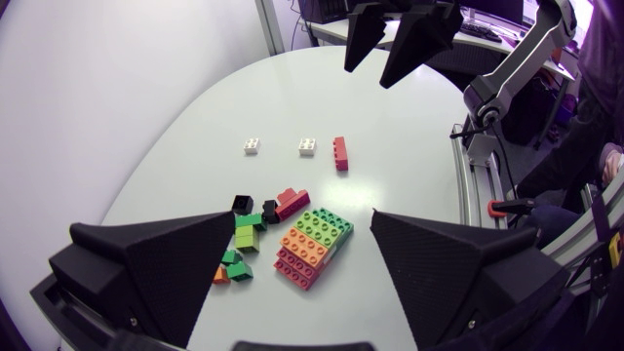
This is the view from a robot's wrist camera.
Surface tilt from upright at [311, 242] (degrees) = 88°
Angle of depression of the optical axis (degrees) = 52°
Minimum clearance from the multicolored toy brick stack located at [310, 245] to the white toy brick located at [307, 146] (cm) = 15.4 cm
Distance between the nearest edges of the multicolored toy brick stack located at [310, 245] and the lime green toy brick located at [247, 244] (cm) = 4.2 cm
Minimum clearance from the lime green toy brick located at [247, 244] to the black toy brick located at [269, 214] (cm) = 2.8 cm
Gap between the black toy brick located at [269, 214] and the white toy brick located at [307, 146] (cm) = 13.3 cm
